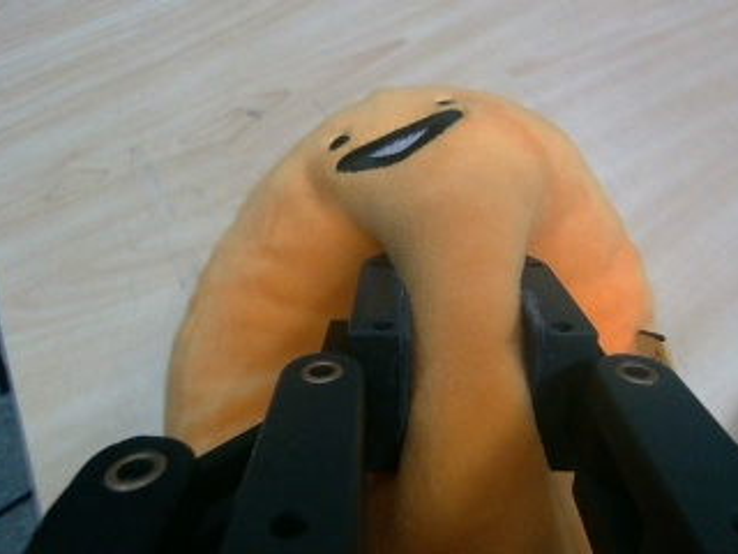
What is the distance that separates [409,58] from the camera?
0.896ft

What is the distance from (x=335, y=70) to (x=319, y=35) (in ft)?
0.101

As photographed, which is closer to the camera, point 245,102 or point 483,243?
point 483,243

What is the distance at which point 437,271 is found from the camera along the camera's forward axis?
0.293 ft

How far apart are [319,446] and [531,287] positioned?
54 millimetres

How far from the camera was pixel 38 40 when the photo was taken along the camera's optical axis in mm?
315

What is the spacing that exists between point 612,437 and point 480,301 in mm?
31

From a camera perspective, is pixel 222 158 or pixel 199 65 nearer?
pixel 222 158

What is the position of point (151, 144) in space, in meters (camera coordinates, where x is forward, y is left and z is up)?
(0.267, 0.112, 0.069)

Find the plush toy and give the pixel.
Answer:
(434, 174)

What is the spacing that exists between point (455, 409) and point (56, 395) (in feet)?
0.643

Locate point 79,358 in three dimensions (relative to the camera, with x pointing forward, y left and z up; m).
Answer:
(0.219, 0.121, -0.035)

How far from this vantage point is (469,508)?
76 millimetres

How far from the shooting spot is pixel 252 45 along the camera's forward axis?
0.959 feet

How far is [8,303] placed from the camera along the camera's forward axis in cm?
23.6

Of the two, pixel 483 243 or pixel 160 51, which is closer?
pixel 483 243

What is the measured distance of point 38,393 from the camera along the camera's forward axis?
0.214 m

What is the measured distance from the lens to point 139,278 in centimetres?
23.2
